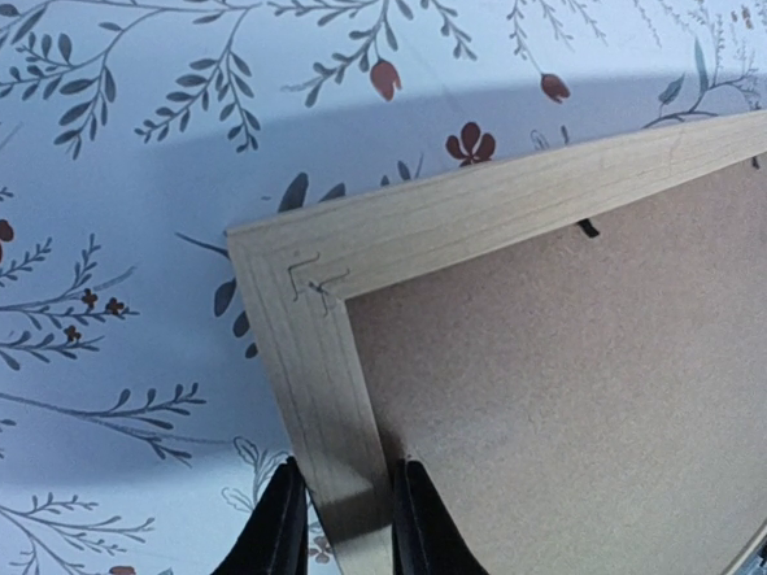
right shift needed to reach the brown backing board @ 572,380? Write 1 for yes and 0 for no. 1
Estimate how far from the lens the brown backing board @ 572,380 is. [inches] 4.5 in
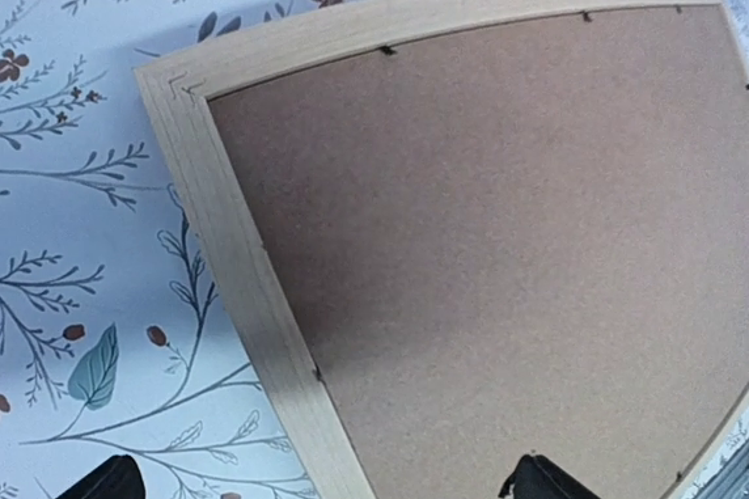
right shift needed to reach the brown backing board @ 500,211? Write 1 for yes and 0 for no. 1
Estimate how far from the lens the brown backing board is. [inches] 6.5 in
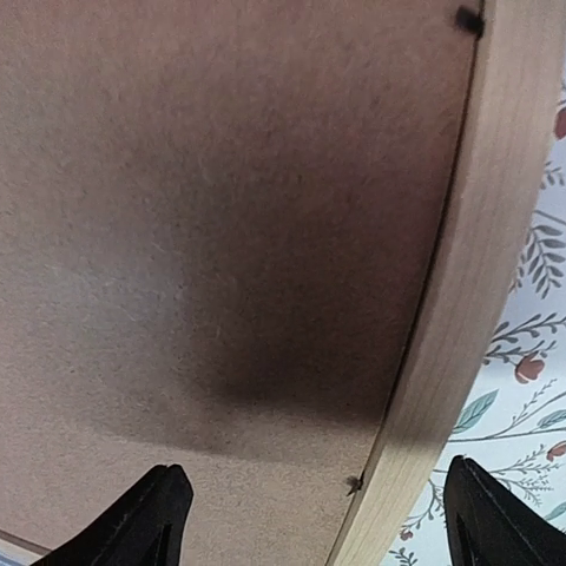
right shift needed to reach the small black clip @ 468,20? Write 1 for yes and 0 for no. 1
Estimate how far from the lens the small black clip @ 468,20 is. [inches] 2.5 in
